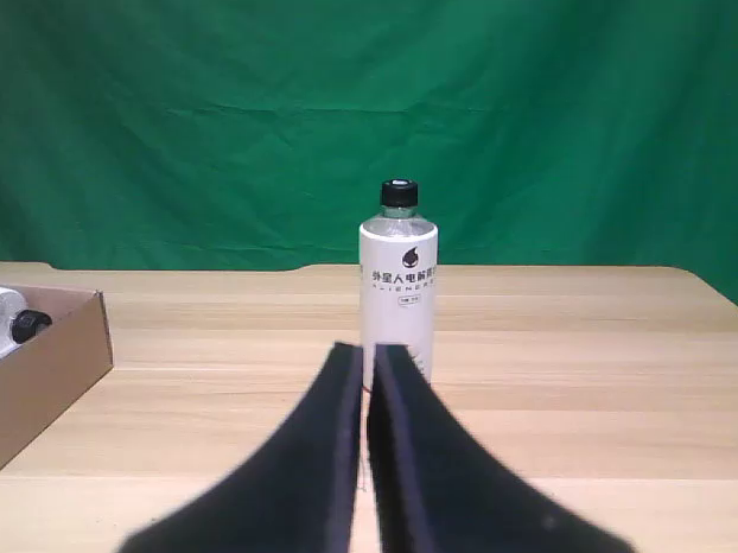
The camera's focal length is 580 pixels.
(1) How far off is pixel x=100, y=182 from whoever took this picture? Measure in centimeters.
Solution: Roughly 106.2 centimeters from the viewpoint.
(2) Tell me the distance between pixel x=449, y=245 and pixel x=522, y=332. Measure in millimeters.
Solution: Estimated: 477 millimeters.
